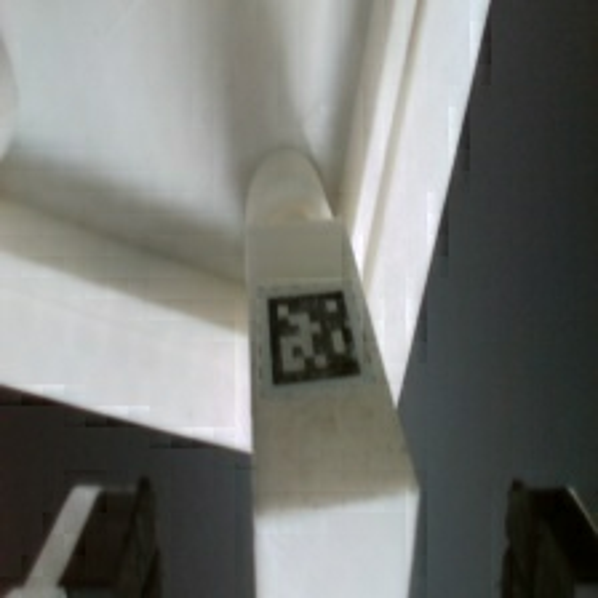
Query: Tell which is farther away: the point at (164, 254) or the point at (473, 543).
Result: point at (473, 543)
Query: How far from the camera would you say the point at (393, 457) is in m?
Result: 0.082
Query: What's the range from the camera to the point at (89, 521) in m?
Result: 0.074
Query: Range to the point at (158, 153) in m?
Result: 0.156
